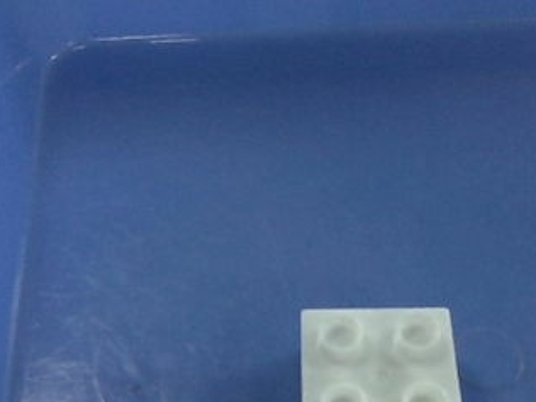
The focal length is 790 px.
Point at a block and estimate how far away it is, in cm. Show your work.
Position in the image: (379, 365)
Edges: (302, 383), (458, 383)
Size in pixels = 458 − 302 = 156 px
Actual size ≈ 3.2 cm
Distance = focal length × actual size ÷ size in pixels = 790 × 3.2 ÷ 156 = 16.2 cm
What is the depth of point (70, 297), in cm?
19.2
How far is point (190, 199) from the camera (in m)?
0.209
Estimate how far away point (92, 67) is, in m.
0.234
